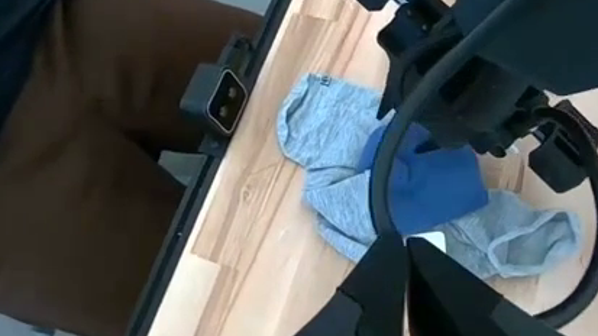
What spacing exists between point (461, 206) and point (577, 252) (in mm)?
93

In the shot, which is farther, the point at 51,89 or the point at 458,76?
the point at 51,89

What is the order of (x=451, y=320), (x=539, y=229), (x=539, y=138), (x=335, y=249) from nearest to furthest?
(x=451, y=320) → (x=539, y=138) → (x=539, y=229) → (x=335, y=249)

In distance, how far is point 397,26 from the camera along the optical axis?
266 mm

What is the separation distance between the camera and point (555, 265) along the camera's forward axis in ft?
1.025

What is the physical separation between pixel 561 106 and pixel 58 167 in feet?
1.779

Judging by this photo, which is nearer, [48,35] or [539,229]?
[539,229]

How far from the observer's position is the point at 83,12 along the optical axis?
0.641 meters

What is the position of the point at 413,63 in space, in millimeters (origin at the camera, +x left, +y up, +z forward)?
(-66, 60, 263)

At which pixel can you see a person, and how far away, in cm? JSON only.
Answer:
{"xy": [42, 157], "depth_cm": 58.1}

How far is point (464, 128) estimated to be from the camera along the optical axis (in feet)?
0.752

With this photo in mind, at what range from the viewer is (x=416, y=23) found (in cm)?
25.9

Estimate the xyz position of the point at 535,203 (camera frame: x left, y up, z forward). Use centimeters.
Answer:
(-18.3, -2.7, 34.2)

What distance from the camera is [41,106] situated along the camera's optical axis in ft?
1.932

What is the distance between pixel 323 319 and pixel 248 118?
1.220 feet

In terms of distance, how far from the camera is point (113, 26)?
2.113 ft

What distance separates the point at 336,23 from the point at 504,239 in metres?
0.251

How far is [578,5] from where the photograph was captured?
13.6cm
